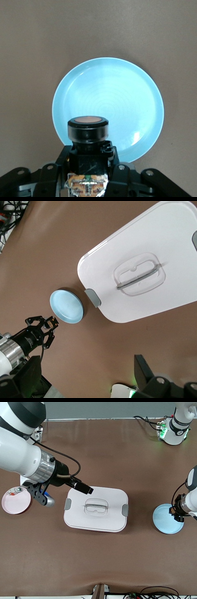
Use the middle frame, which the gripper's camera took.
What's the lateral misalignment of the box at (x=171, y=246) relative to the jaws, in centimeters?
It's 17.2 centimeters right.
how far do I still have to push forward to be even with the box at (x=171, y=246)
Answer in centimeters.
19.7 centimeters forward.
